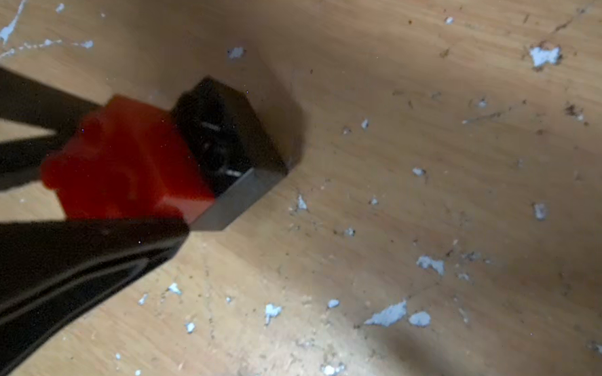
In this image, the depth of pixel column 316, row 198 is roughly 14.9 centimeters.
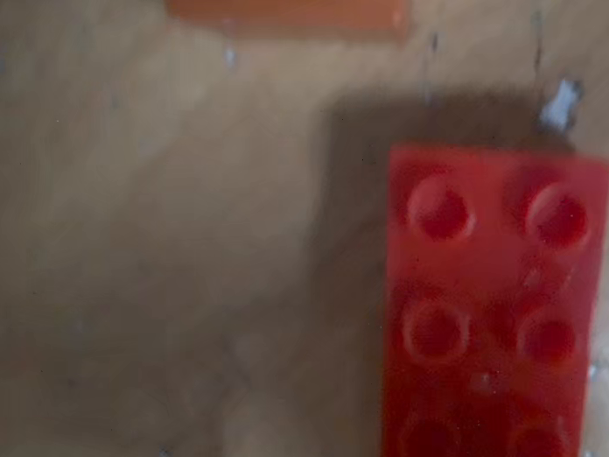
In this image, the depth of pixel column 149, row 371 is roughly 11.5 centimeters.
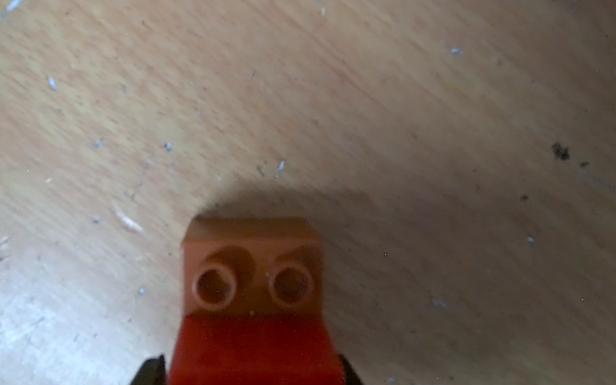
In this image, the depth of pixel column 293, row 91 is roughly 10.8 centimeters.
